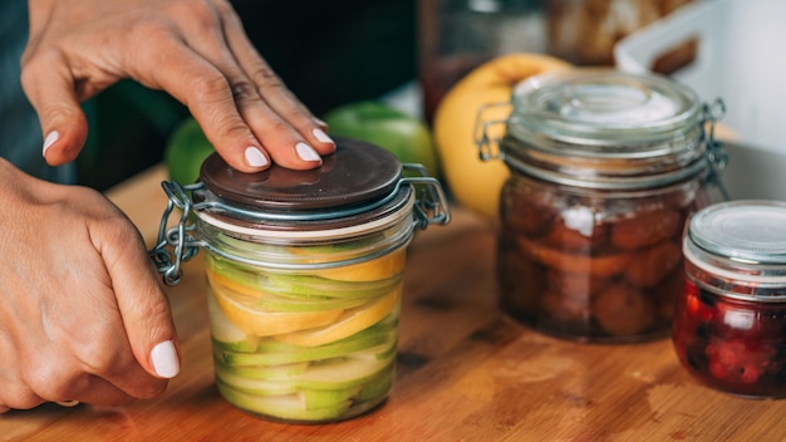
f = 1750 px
**Question:** The jar lid @ x=605, y=129, length end to end?
(a) 0.097 meters
(b) 0.497 meters
(c) 0.167 meters
(d) 0.288 meters
**Answer:** a

**Question:** Before the grasp: does the glass jar @ x=303, y=276 fit within a 0.06 meters grip aperture?
(a) No
(b) Yes
**Answer:** a

**Question:** How long is the metal clamp lid @ x=190, y=245, measured along its longest visible side?
(a) 0.130 meters
(b) 0.081 meters
**Answer:** a

